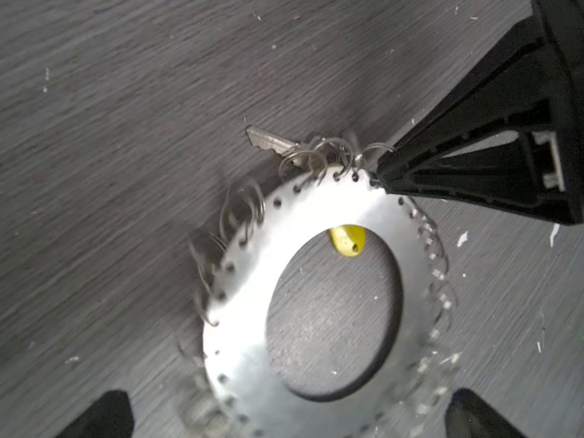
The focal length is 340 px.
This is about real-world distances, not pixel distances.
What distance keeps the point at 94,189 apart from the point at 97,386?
0.241 feet

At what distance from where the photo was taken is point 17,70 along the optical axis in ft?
0.41

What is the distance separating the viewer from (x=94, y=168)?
13.5 centimetres

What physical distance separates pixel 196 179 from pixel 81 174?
0.148 ft

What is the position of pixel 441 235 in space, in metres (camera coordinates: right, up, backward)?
(0.096, -0.010, -0.220)

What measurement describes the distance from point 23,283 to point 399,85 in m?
0.21

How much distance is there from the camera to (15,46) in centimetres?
12.4

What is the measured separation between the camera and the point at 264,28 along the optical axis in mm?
169

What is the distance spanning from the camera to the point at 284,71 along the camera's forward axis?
6.81 inches

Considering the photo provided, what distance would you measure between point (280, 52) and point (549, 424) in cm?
32.0

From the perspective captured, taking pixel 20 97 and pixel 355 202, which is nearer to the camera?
pixel 20 97

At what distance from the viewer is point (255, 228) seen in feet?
0.52

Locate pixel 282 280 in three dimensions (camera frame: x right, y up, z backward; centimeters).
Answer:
(-0.5, -2.9, -17.0)

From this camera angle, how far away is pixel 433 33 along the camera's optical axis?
0.22 m

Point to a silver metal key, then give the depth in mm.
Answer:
(268,140), 168 mm

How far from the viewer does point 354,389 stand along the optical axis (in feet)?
0.62

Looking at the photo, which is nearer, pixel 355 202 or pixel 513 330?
pixel 355 202

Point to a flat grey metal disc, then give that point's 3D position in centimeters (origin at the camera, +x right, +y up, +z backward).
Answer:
(244, 348), at (-2.2, -5.7, -15.9)
